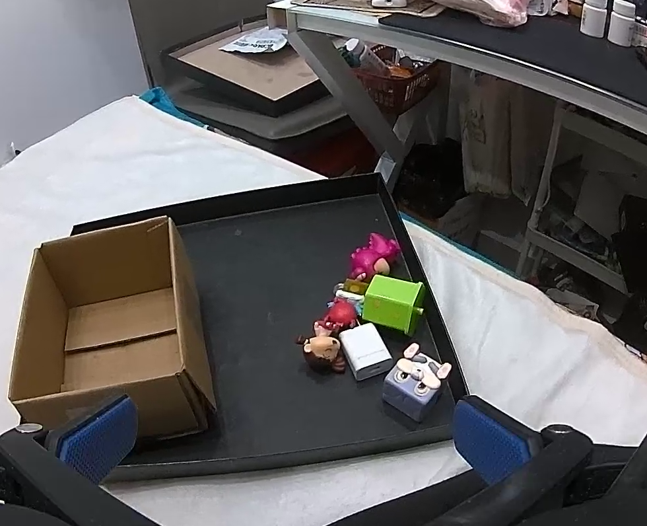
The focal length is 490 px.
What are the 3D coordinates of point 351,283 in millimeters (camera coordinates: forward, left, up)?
(498, -28, -20)

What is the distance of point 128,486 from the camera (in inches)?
14.52

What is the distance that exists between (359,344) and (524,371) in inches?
6.26

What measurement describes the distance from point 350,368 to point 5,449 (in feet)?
1.30

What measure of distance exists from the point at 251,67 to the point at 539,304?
0.77 meters

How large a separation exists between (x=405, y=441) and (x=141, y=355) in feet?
0.87

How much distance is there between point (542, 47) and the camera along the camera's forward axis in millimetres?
453

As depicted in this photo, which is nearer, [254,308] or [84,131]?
[254,308]

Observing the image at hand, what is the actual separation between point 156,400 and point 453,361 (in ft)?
0.83

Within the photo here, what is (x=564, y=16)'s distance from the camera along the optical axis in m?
0.55

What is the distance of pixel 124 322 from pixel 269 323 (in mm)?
156

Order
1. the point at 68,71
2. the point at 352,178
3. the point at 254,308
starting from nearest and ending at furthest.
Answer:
the point at 254,308, the point at 352,178, the point at 68,71

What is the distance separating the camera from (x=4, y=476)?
0.07 m

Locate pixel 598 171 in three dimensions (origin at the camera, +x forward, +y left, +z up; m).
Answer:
(0.845, -0.537, 0.180)

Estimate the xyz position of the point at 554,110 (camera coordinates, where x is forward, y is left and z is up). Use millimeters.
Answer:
(751, -396, 260)

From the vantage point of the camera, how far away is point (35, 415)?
328 millimetres

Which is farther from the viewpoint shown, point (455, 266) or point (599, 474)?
point (455, 266)

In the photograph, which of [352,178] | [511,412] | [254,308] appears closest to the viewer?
[511,412]

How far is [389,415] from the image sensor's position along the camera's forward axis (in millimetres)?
414

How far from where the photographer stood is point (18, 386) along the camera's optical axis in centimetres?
33.5

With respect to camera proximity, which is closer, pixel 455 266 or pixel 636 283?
pixel 455 266

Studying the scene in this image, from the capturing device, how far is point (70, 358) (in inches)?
17.92

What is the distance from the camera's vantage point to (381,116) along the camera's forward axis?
33.95 inches
